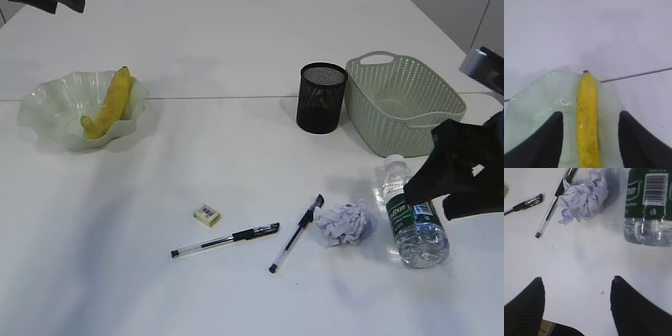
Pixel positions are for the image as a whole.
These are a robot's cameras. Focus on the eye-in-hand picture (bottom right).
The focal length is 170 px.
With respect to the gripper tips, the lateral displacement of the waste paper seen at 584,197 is 1.3 cm to the right.
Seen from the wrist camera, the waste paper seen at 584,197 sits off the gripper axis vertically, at 3.8 cm up.
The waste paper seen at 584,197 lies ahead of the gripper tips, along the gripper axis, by 12.2 cm.
